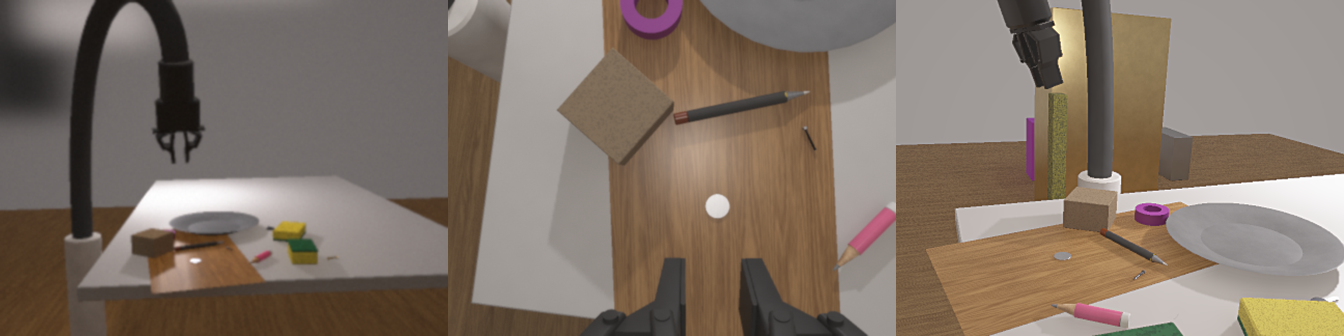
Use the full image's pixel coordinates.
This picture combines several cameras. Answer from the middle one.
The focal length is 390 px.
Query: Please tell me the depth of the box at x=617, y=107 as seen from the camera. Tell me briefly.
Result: It's roughly 330 millimeters from the lens.
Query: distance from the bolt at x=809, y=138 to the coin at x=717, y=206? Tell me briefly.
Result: They're about 110 millimeters apart.
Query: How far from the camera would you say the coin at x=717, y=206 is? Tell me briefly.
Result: It's roughly 373 millimeters from the lens.
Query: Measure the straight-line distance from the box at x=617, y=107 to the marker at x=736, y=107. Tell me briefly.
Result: roughly 113 millimeters
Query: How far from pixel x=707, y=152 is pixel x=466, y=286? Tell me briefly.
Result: Roughly 1124 millimeters.
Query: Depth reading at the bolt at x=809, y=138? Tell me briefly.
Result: Maybe 373 millimeters.
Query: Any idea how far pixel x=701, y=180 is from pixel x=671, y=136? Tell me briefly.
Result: Roughly 51 millimeters in a straight line.
